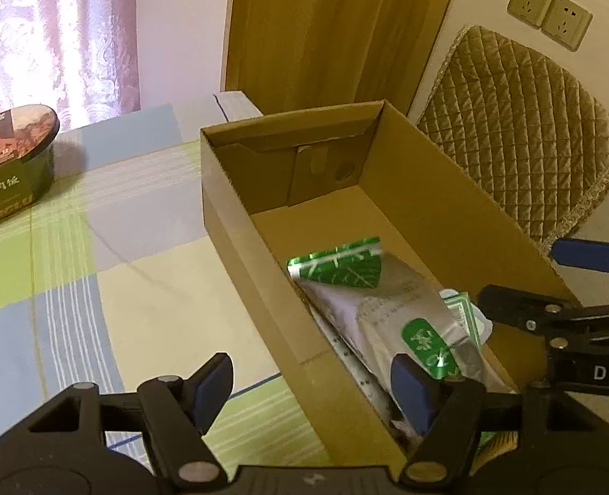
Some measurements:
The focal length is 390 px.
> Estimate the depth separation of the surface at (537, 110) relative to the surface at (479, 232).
The camera's distance to the surface at (537, 110) is greater than its distance to the surface at (479, 232) by 232mm.
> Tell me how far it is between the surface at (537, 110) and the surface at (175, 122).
The direct distance between the surface at (537, 110) and the surface at (175, 122) works out to 616mm.
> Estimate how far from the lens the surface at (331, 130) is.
In this image, the depth of the surface at (331, 130) is roughly 393mm.
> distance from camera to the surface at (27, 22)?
Measured from the camera, the surface at (27, 22) is 864mm away.
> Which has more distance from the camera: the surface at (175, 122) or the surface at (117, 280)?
Between the surface at (117, 280) and the surface at (175, 122), the more distant from the lens is the surface at (175, 122).
